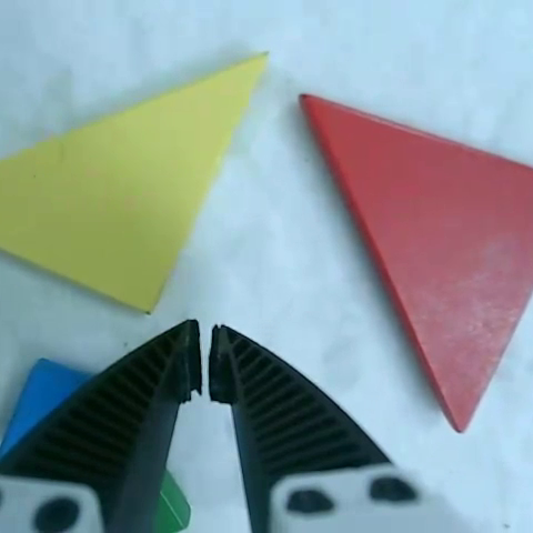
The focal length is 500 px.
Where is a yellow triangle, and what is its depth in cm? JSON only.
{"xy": [101, 211], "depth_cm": 13.1}
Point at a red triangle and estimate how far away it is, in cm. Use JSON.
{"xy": [448, 234], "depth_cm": 12.3}
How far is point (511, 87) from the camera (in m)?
0.12
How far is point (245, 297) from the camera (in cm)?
13.7
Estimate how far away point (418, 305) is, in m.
0.13
